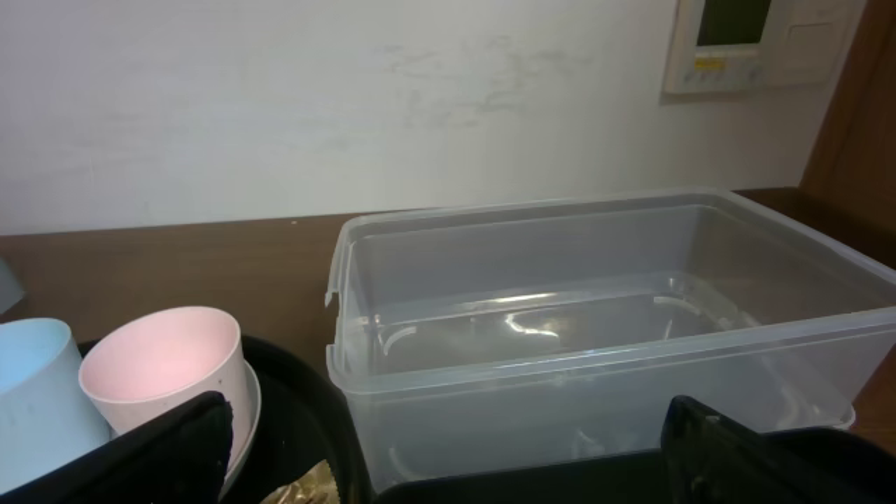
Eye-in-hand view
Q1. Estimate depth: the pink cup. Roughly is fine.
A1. 11 inches, roughly.

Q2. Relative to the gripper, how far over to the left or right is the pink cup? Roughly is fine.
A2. Best guess: 6 inches left.

